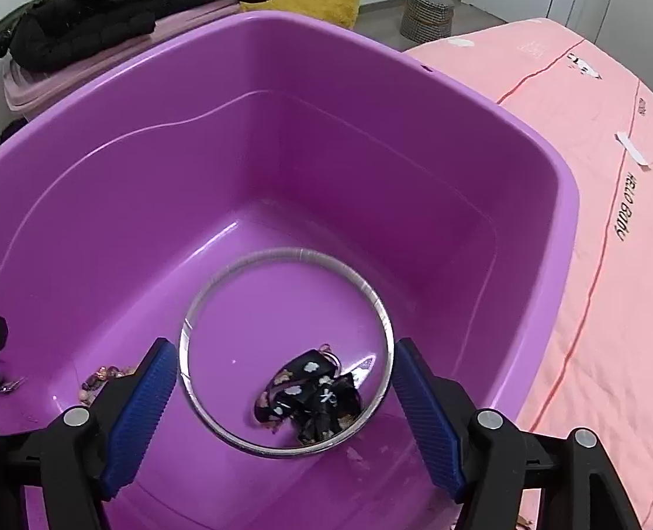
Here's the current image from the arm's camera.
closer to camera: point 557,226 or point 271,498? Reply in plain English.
For point 557,226 versus point 271,498, closer to the camera is point 557,226.

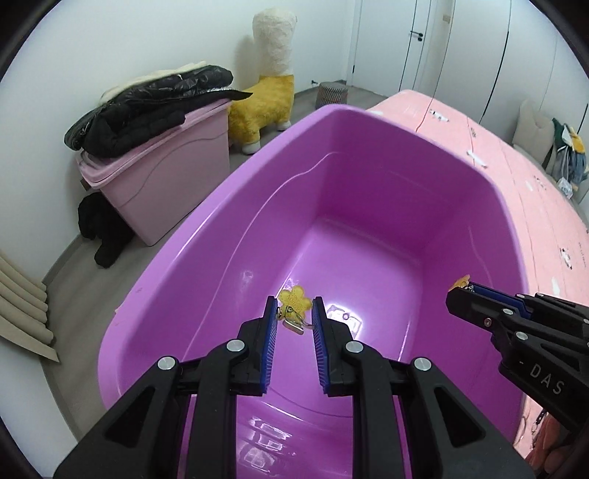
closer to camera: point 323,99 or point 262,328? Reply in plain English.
For point 323,99 versus point 262,328, closer to the camera is point 262,328.

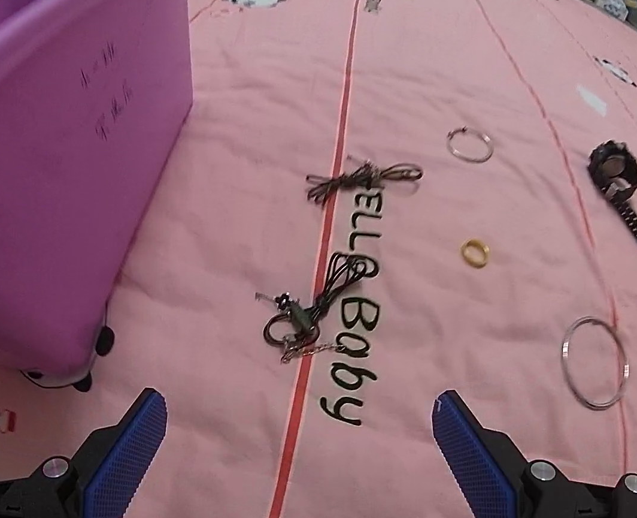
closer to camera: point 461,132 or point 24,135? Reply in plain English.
For point 461,132 versus point 24,135, closer to the camera is point 24,135.

